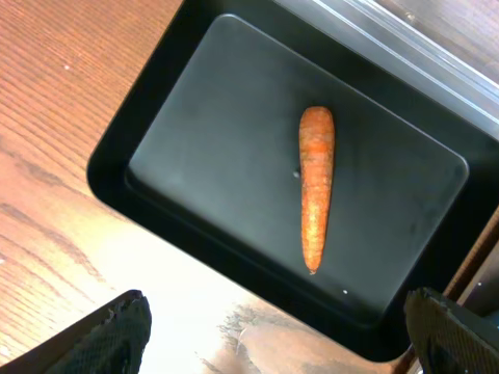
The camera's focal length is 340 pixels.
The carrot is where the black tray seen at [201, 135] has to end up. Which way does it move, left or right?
Right

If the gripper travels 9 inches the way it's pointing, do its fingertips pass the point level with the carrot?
Yes

